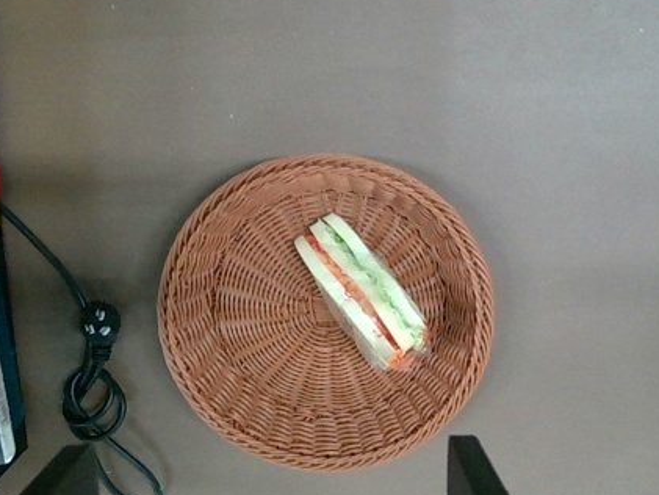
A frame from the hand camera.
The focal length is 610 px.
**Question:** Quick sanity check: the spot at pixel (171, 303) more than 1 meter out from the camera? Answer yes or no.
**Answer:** No.

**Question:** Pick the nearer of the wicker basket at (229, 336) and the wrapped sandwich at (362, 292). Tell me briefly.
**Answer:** The wrapped sandwich, it seems.

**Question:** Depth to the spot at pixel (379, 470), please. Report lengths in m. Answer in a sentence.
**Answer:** That's 0.629 meters.

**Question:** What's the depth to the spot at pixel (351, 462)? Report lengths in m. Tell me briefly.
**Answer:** Roughly 0.563 meters.

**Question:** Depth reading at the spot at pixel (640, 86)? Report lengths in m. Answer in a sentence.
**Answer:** It's about 0.530 meters away.

